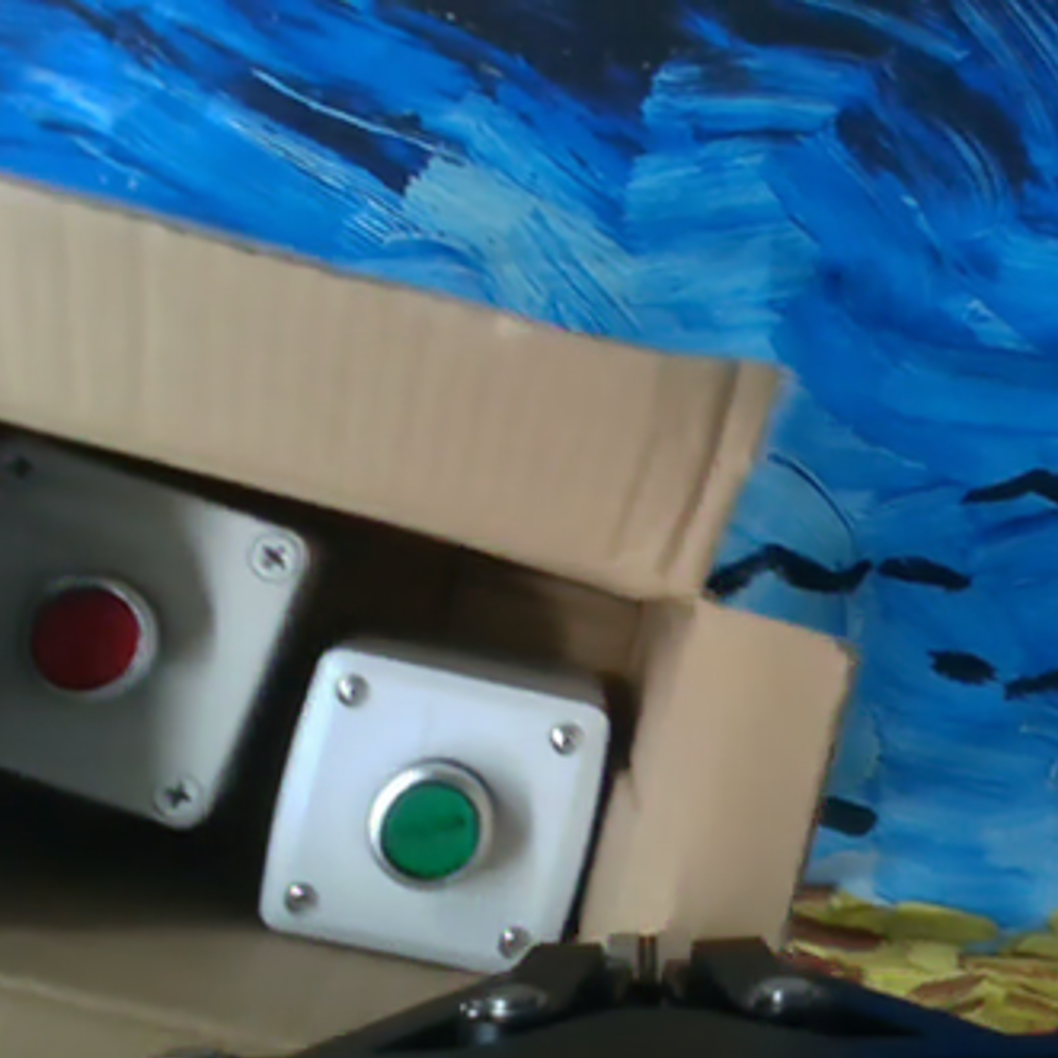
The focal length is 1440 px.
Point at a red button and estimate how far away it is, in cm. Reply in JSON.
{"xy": [94, 640], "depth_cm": 32.3}
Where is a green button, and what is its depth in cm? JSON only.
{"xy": [433, 816], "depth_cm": 33.6}
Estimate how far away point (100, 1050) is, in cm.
27.5
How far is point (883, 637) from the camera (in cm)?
43.6
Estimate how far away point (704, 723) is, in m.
0.292
